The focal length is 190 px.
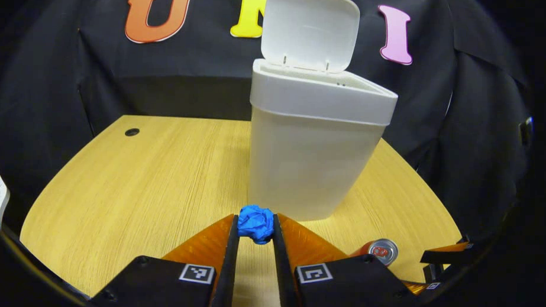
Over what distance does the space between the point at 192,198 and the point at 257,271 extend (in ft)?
0.630

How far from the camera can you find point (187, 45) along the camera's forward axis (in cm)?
46.7

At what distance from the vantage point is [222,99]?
0.592m

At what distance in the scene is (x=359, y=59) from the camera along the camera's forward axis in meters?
0.543

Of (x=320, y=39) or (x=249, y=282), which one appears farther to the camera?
(x=320, y=39)

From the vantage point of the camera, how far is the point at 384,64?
53.6cm

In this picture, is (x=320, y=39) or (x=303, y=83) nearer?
(x=303, y=83)

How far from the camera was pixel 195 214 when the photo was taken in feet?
0.973

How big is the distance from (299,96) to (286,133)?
49mm

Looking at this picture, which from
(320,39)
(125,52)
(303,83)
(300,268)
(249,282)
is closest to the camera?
(300,268)

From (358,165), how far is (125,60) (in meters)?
0.764

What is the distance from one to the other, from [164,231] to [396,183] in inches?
21.31

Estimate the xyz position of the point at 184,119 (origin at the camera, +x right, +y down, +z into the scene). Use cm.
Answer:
(-30.2, -13.1, 58.9)

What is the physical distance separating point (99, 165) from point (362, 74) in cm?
87.6

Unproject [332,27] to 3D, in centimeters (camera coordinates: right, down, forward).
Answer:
(11.4, -25.3, 25.7)

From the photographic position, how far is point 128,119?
53.3 cm

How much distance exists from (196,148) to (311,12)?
17.23 inches

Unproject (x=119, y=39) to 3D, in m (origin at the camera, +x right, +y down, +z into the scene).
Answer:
(-0.538, -0.451, 0.374)

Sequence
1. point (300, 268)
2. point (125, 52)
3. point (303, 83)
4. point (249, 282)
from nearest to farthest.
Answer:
point (300, 268), point (303, 83), point (249, 282), point (125, 52)

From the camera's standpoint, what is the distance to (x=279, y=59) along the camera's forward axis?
303 mm

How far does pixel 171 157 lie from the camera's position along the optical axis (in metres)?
0.410

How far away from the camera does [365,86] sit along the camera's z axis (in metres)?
0.243

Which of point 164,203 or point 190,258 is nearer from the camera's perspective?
point 190,258
